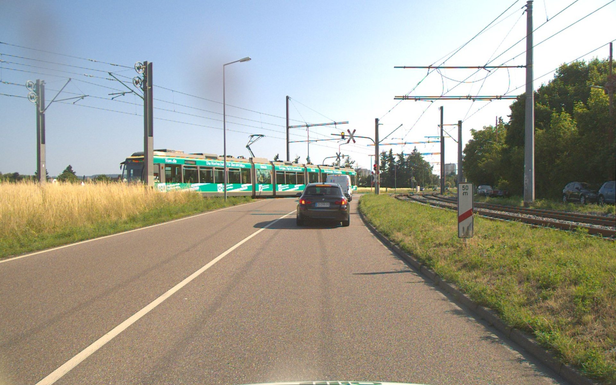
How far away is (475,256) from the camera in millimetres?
8249

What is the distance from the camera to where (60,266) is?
29.9ft

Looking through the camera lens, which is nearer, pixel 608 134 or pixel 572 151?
pixel 608 134

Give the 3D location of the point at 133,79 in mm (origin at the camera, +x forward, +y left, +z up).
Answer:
(26880, 9321, 5430)

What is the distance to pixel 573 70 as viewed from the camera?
171 feet

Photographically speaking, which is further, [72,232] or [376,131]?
[376,131]

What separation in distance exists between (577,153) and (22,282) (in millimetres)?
40366

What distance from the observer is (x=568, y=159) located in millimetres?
41162

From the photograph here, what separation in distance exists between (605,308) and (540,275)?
5.08 ft

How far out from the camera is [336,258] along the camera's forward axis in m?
10.4

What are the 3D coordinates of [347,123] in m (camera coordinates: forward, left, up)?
(55.10, -3.63, 6.73)

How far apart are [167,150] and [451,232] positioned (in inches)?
1137

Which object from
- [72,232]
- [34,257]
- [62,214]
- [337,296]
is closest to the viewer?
[337,296]

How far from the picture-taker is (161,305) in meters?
6.36

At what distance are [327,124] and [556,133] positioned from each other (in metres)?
22.9

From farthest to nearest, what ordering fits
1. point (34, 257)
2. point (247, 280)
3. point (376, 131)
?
point (376, 131), point (34, 257), point (247, 280)

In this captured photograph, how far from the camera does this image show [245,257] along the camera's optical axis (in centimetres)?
1051

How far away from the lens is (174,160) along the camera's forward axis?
36287 mm

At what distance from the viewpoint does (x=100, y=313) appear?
19.7 feet

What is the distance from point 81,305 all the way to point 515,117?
51.4 metres

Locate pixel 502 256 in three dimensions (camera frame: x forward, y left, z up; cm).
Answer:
(789, -289, -98)

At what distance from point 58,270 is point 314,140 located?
4866 centimetres

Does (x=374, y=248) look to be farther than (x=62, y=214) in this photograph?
No
